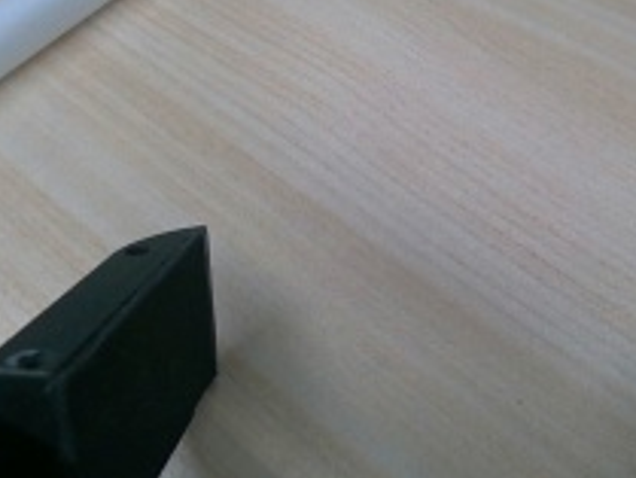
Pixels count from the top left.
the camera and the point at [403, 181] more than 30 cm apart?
no

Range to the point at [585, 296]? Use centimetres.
~10.4 cm

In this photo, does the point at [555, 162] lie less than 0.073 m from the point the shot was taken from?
no

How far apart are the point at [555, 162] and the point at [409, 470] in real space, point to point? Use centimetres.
~5.9 cm

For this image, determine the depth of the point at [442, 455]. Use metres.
~0.095 m

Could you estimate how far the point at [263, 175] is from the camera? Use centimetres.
~12.0 cm

